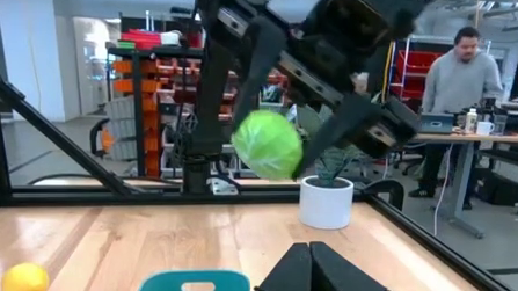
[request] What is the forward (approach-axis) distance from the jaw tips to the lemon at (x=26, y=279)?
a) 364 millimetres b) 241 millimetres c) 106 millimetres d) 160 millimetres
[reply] b
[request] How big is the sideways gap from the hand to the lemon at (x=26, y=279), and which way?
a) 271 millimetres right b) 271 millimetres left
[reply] b
